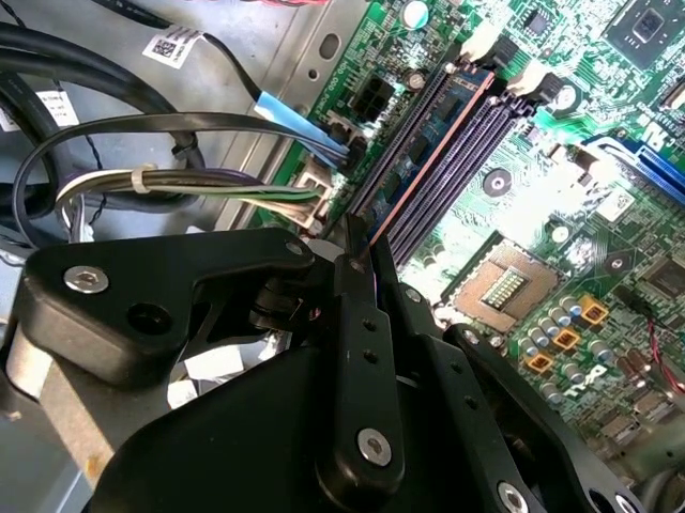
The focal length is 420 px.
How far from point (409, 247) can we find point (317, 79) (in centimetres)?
7.8

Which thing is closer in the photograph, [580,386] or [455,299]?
[455,299]

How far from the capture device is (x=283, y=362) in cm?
8.2

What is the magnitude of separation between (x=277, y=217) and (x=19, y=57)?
9.7 cm

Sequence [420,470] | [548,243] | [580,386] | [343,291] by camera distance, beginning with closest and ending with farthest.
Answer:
[420,470] → [343,291] → [548,243] → [580,386]

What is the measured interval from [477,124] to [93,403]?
0.488ft

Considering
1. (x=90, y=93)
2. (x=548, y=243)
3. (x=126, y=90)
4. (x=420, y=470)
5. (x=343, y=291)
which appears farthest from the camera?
(x=548, y=243)

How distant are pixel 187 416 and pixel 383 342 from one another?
41 mm

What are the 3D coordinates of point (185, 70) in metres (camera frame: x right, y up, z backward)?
(-0.061, 0.072, -0.164)

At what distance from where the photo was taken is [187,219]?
0.629 ft

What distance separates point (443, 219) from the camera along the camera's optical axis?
7.22 inches

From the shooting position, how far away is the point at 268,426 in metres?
0.07

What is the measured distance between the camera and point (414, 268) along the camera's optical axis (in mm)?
195

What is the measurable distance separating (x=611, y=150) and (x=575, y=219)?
0.04 metres

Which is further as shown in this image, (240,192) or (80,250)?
(240,192)

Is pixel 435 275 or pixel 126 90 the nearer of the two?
pixel 126 90

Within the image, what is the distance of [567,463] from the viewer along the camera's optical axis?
3.15 inches

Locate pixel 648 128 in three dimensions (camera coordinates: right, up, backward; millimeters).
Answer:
(122, 51, -167)

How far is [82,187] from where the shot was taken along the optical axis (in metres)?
0.12

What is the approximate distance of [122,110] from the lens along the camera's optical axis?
17.0 centimetres

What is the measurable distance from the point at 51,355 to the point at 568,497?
3.59 inches

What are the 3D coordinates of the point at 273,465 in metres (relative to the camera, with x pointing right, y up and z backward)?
(-0.010, -0.031, -0.061)

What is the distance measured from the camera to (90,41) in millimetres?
158
